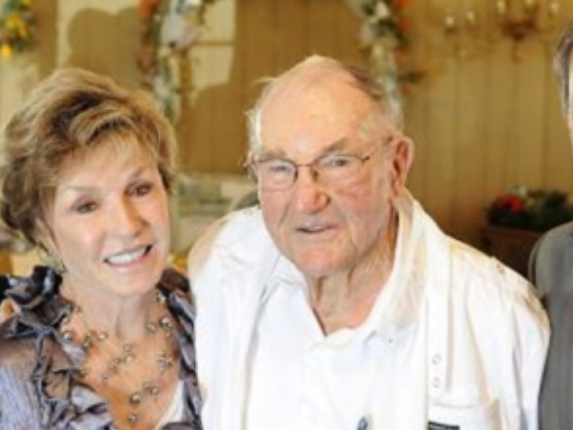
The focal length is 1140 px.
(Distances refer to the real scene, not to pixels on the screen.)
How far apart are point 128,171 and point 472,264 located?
1.95 ft

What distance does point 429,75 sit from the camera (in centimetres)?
789

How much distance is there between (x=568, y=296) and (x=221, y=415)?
617 mm

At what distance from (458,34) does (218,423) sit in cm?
629

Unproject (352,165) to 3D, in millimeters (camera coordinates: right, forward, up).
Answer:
(106, 1845, 80)

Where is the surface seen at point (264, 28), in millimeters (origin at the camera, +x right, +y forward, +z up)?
(-145, 7641, 1243)

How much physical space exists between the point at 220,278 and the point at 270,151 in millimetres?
304

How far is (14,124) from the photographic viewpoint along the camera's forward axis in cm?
192

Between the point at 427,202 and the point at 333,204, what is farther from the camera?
the point at 427,202

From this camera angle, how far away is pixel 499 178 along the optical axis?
317 inches

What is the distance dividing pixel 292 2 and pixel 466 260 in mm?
5910

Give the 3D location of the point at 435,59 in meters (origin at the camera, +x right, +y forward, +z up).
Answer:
(1.01, 7.89, 1.06)

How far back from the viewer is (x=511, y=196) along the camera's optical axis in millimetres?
7656

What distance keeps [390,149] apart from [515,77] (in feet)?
20.7

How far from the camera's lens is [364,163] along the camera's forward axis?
1.85 m

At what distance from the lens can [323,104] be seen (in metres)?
1.84

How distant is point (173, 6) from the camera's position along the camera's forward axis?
23.6 ft

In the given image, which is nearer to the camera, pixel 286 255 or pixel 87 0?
pixel 286 255

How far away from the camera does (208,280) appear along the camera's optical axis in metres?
2.06

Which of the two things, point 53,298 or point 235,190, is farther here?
point 235,190

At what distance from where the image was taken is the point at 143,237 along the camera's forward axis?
6.31ft
